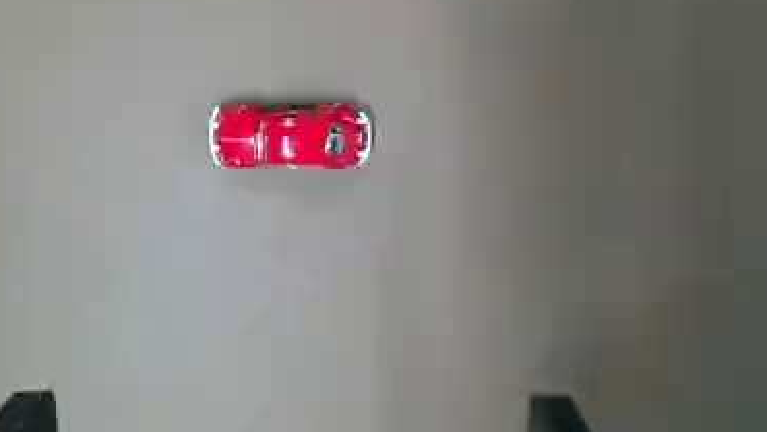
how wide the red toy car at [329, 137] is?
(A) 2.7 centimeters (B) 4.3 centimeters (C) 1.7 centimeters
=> B
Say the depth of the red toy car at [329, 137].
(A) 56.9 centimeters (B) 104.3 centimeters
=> A
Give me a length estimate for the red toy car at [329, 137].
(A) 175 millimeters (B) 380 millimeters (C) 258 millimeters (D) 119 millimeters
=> D
